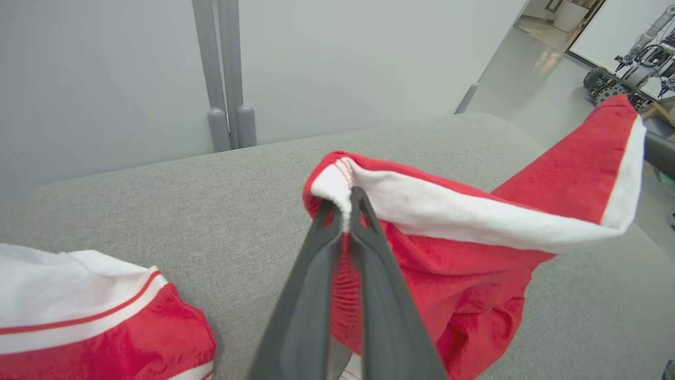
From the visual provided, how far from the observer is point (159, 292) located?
0.18 m

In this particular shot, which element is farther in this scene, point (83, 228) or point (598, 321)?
point (598, 321)

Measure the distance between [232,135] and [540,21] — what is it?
15.089 feet

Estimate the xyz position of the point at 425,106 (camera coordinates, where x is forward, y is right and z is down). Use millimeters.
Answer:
(1011, 348, -296)

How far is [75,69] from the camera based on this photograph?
0.42m

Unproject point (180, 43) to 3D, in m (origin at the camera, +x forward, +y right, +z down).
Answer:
(0.474, -0.295, -0.260)

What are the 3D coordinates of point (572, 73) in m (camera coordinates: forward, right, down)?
(2.777, 2.647, -1.218)

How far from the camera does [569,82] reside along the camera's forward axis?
2473 millimetres

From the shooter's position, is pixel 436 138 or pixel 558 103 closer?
pixel 436 138

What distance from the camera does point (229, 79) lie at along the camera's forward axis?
571 millimetres

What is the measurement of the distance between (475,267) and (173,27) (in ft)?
1.91

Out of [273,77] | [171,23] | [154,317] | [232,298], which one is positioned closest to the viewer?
[154,317]

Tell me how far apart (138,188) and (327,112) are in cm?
57.7

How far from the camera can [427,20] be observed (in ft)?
2.33

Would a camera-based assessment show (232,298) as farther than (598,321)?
No

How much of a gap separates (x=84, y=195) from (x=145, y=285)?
17.5 cm

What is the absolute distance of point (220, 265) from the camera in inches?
9.43

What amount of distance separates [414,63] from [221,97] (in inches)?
23.12

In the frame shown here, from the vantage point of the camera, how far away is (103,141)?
0.52m

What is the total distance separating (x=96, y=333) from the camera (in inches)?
6.52

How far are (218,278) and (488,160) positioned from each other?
46.2cm

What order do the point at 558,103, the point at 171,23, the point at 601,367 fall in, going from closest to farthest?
the point at 601,367 → the point at 171,23 → the point at 558,103

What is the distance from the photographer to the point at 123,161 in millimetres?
575
